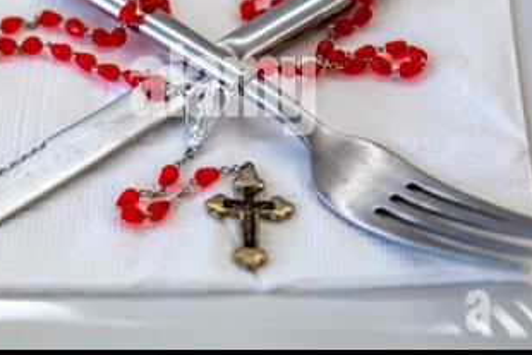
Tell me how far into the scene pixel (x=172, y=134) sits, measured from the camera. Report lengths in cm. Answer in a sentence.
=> The z-distance from the camera to pixel (x=172, y=134) is 36.8cm.
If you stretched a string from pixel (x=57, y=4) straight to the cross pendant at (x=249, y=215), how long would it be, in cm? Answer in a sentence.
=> The 3D distance between pixel (x=57, y=4) and the cross pendant at (x=249, y=215) comes to 9.4cm.
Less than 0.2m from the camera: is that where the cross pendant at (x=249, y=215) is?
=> no
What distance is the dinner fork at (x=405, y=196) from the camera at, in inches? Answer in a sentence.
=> The dinner fork at (x=405, y=196) has a depth from the camera of 13.7in.
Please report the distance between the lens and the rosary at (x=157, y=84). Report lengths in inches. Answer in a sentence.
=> The rosary at (x=157, y=84) is at a depth of 14.5in.
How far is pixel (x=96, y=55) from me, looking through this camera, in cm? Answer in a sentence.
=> Pixel (x=96, y=55) appears at a camera distance of 38.5cm.
